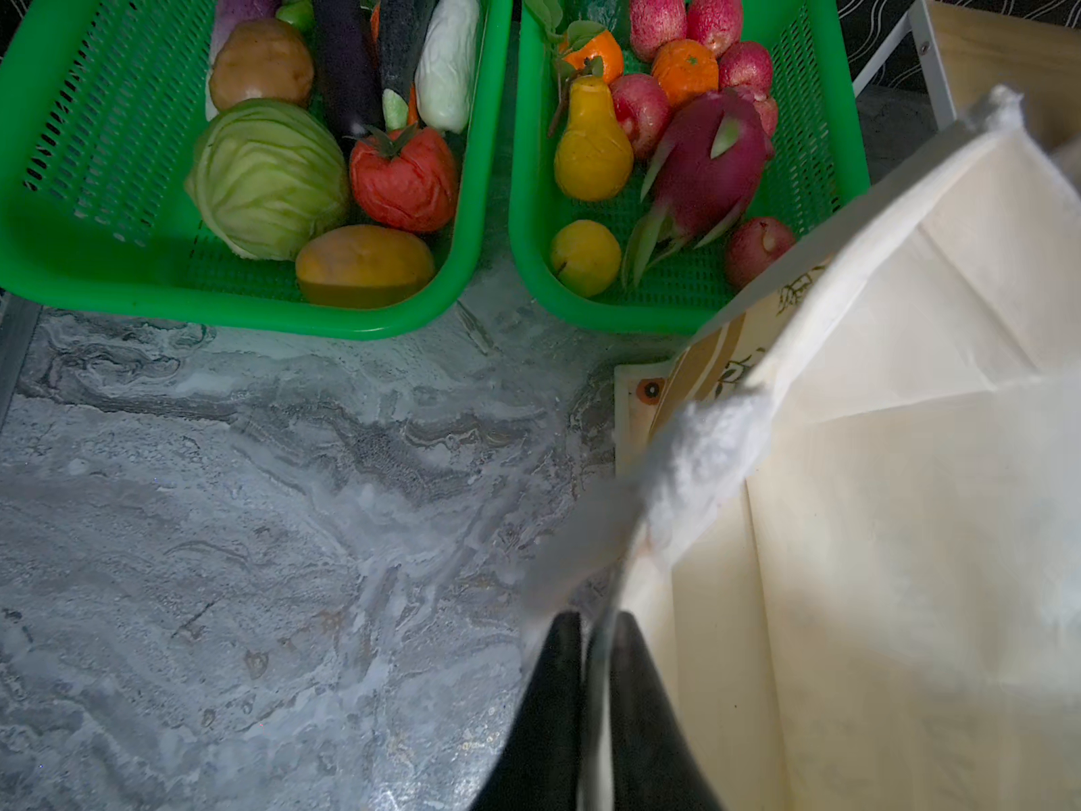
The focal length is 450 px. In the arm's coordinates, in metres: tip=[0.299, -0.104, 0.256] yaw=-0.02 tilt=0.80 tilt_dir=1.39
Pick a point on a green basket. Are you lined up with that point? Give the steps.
Green basket: pixel (823, 140)
Where the gripper would land if lowered straight down: (593, 642)
Error right in the picture ≈ 0.217 m
Error up in the picture ≈ 0.308 m
Picture right, in the arm's axes = (cos(yaw), sin(yaw)) = (cos(-0.02), sin(-0.02)) = (1.000, -0.020)
Picture up, in the arm's axes = (-sin(yaw), cos(yaw)) = (0.020, 1.000)
Move = error right · picture right + error up · picture up = 0.217 · (1.000, -0.020) + 0.308 · (0.020, 1.000) = (0.223, 0.304) m
Goal = tip + move = (0.299, -0.104) + (0.223, 0.304) = (0.522, 0.200) m
Distance to move = √(0.223² + 0.304²) = 0.377 m
Lined up (within 0.02 m)? 0.377 ≥ 0.02, so no
